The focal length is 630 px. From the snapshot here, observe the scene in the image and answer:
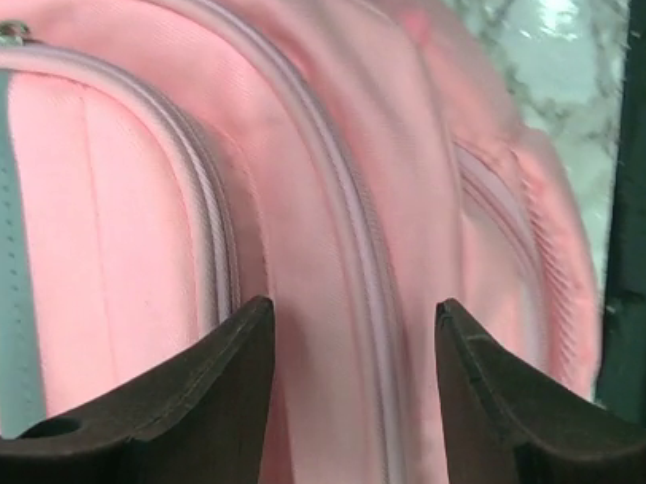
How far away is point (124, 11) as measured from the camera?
16.8 centimetres

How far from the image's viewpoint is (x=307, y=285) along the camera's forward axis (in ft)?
0.52

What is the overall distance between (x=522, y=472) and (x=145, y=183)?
116 mm

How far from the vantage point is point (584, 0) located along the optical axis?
24.5 centimetres

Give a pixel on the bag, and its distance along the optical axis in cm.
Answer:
[314,161], 15.8 cm

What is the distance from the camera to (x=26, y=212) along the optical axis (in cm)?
15.6

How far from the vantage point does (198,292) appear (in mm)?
147

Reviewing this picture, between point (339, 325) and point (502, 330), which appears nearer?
point (339, 325)

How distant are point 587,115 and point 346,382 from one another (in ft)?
0.55

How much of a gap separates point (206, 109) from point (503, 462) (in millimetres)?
126

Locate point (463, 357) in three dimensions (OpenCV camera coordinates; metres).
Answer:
(0.023, 0.019, 0.102)

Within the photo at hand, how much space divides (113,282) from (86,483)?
0.10 metres

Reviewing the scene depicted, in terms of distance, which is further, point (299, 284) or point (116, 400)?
point (299, 284)

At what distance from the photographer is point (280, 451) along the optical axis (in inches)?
6.33

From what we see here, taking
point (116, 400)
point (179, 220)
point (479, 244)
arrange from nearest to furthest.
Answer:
1. point (116, 400)
2. point (179, 220)
3. point (479, 244)

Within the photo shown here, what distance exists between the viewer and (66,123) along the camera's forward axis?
0.493 ft

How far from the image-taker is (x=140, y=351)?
0.506ft

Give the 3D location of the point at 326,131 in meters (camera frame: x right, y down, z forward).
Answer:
(0.001, -0.028, 0.157)
